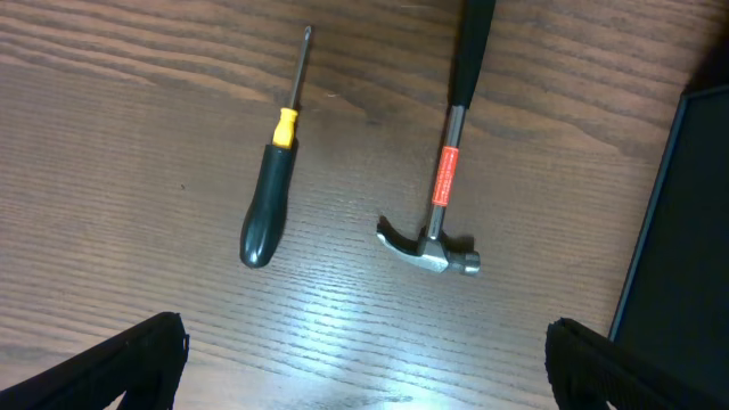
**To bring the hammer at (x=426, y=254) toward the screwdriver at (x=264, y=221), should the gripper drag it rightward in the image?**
No

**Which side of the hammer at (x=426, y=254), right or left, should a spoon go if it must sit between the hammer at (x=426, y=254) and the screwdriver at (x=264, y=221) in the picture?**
Left

